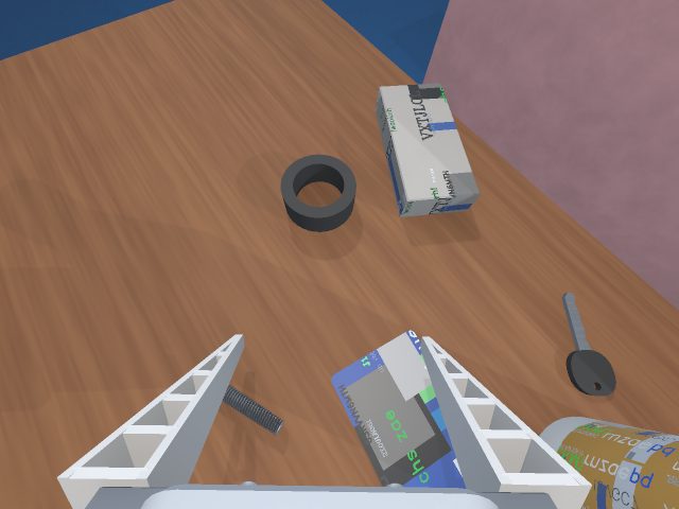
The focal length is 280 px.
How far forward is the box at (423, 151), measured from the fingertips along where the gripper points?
7.7 centimeters ahead.

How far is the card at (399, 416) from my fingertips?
I'd put it at 5.2 centimeters.

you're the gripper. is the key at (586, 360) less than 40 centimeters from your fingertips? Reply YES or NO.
YES

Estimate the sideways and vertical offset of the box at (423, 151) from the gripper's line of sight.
About 5.8 centimeters to the right and 9.2 centimeters up.

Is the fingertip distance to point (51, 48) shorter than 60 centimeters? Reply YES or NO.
YES

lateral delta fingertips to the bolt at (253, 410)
That's 3.8 centimeters to the left.

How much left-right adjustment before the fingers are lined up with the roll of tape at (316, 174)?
1.2 centimeters to the left, more or less.

